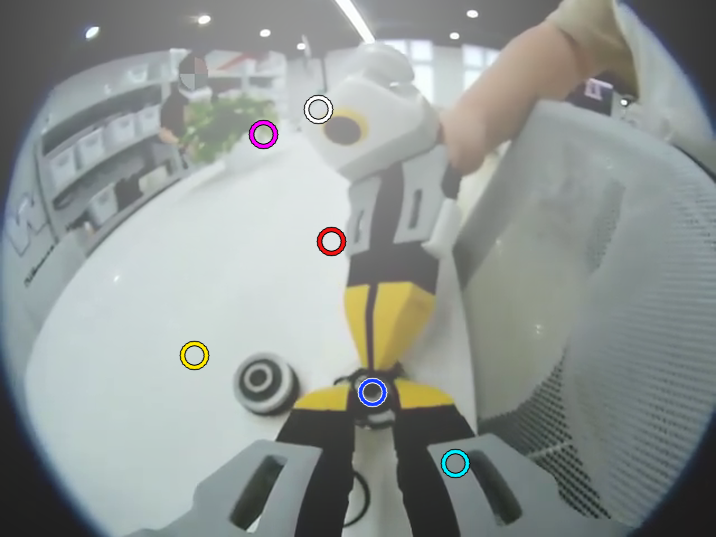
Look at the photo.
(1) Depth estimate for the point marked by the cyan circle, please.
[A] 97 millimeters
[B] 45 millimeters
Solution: B
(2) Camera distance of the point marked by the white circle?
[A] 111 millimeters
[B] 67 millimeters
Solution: A
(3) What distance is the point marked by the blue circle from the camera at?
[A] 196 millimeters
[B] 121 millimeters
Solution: B
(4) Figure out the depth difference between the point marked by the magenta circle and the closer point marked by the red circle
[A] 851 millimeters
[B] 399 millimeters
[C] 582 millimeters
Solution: B
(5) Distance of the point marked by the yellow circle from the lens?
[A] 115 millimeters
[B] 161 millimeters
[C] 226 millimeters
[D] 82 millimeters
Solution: B
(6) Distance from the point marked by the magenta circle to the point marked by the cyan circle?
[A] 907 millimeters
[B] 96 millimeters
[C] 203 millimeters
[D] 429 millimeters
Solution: A
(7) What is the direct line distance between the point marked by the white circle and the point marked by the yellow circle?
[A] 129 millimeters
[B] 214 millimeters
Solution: B
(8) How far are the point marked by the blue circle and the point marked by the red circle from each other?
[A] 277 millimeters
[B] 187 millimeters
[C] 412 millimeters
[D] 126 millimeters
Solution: B
